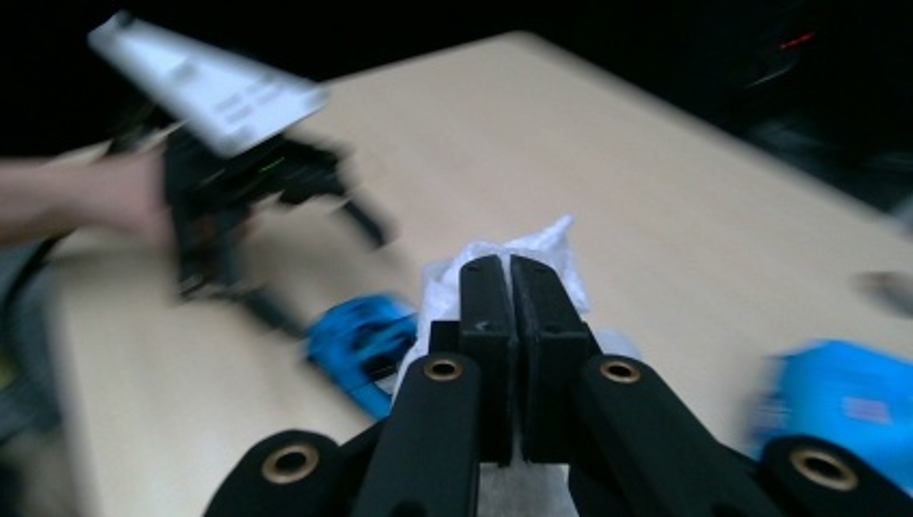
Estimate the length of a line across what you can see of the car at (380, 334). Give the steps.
Real span ~ 6.4 cm
Opposite edges: (337, 382), (409, 305)
Span in the image = sqrt((409 - 337)**2 + (382 - 305)**2) = 105 px
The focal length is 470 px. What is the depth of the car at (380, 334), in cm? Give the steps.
Depth = focal length * real span / span in the image = 470 * 6.4 / 105 = 28.6 cm
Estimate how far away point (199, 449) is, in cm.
25.7
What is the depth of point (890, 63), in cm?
135.6
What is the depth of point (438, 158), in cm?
45.2
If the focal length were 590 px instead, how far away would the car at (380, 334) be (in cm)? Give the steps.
Depth = focal length * real span / span in the image = 590 * 6.4 / 105 = 36.0 cm
